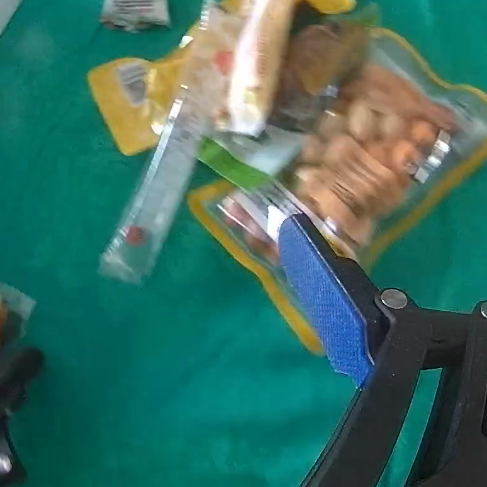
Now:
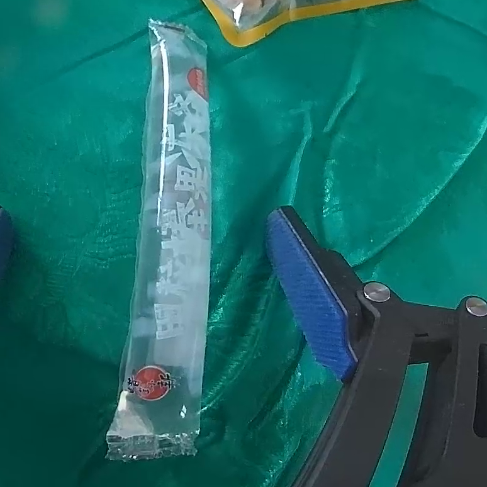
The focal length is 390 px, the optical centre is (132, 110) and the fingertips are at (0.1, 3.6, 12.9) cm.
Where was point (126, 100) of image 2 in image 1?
[227, 425]
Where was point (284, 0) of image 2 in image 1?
[363, 247]
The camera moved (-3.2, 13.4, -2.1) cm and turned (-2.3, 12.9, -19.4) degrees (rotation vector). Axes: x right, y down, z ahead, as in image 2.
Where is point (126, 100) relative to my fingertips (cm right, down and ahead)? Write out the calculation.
In image 1: (227, 425)
Lens distortion: too large to triangulate
Depth ≈ 14.9 cm
Right of the camera = (x - centre x) * depth / focal length = (126 - 132) * 14.9 / 390 = -0.2 cm
Down from the camera = (y - centre y) * depth / focal length = (100 - 110) * 14.9 / 390 = -0.4 cm
Offset = (right, down, depth) - fingertips = (-0.2, -0.4, 14.9) - (0.1, 3.6, 12.9) = (-0.3, -4.0, 2.0) cm
Would closing now pinch that exact spot? no
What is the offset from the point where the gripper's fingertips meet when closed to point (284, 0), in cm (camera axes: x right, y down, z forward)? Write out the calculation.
In image 1: (363, 247)
Lens distortion: too large to triangulate
Depth ≈ 16.7 cm
Right of the camera ≈ 7.1 cm
Down from the camera ≈ -5.1 cm
Offset = (right, down, depth) - fingertips = (7.1, -5.1, 16.7) - (0.1, 3.6, 12.9) = (7.0, -8.7, 3.8) cm
Would closing now pinch that exact spot? no
